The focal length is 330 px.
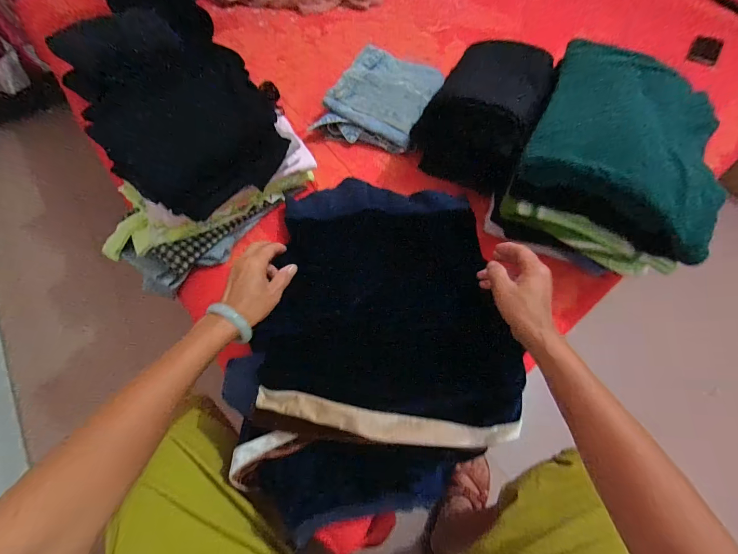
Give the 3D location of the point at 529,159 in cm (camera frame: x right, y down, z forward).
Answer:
(25.1, -18.5, 51.6)

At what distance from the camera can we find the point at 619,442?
0.293 m

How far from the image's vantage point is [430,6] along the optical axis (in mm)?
1052

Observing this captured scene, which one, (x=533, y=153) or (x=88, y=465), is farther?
(x=533, y=153)

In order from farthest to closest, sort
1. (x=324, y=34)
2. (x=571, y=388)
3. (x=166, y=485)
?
1. (x=324, y=34)
2. (x=166, y=485)
3. (x=571, y=388)

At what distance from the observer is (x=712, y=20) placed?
1.159 meters

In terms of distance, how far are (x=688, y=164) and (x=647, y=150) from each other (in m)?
0.068

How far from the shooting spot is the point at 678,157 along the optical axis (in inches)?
17.87

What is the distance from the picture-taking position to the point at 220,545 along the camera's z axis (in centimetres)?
40.8

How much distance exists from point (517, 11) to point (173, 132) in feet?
3.804

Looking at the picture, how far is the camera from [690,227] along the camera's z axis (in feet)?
1.380

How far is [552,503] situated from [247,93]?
0.698 metres

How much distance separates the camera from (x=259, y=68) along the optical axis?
0.851m

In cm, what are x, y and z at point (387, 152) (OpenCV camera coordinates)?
(3.8, -26.5, 69.8)

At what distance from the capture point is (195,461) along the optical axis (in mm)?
419

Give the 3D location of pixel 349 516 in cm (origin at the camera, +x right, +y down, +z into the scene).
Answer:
(-2.4, 29.0, 40.0)

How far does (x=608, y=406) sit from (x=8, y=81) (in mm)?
1982

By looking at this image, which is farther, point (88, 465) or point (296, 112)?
point (296, 112)

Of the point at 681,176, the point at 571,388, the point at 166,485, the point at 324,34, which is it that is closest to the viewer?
the point at 571,388

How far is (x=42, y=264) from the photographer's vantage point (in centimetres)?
96.3

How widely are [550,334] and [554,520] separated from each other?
0.832 feet

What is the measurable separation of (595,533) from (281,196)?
2.147 feet
